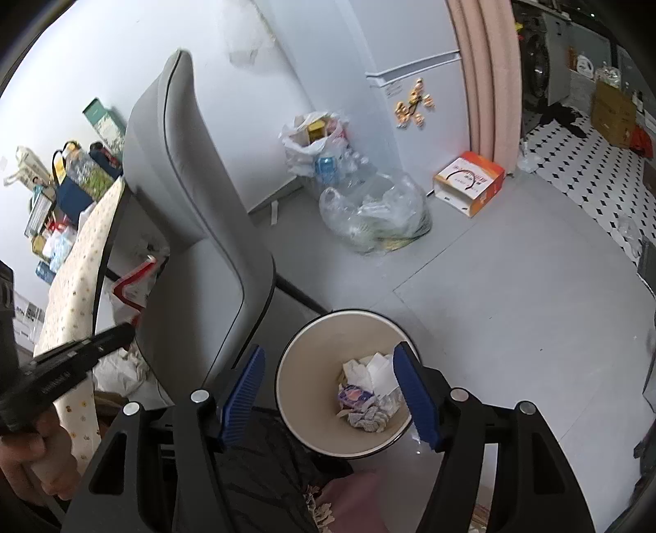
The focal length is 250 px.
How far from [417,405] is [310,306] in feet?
2.266

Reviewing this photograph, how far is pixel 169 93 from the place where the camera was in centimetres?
22.9

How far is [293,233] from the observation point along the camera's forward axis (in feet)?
3.791

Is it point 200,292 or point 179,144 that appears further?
point 200,292

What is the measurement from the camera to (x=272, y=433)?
32.5 centimetres

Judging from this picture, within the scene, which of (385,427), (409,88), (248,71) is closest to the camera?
(385,427)

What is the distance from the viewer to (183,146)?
26.8 cm

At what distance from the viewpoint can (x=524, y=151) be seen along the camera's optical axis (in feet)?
2.829

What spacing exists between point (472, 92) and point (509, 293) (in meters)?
0.771

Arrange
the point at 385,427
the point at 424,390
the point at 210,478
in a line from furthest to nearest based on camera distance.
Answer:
the point at 385,427 > the point at 424,390 > the point at 210,478

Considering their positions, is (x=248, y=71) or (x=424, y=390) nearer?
(x=424, y=390)

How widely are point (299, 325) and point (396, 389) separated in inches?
19.10

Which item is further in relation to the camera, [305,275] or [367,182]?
[305,275]

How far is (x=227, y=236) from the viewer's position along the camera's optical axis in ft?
1.266

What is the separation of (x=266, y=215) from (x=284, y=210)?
0.364 feet

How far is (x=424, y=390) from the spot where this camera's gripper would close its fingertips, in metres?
0.058

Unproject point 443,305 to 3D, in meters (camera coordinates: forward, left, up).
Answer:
(0.755, -0.373, -0.079)

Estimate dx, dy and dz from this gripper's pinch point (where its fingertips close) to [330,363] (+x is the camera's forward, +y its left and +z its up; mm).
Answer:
(399, -3, -143)

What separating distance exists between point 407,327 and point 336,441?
475mm

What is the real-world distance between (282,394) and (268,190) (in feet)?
3.624

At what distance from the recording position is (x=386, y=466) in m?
0.574

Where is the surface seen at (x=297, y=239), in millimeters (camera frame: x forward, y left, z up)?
(1126, 141, 190)

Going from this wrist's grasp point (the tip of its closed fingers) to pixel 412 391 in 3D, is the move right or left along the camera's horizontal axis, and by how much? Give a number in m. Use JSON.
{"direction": "right", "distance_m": 0.034}

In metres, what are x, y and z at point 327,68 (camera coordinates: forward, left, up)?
(0.638, 0.001, 0.735)

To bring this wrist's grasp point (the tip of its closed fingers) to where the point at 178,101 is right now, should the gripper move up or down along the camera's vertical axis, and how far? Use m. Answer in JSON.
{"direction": "up", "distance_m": 0.291}

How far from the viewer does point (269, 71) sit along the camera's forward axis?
779 millimetres

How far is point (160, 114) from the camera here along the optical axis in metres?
0.240
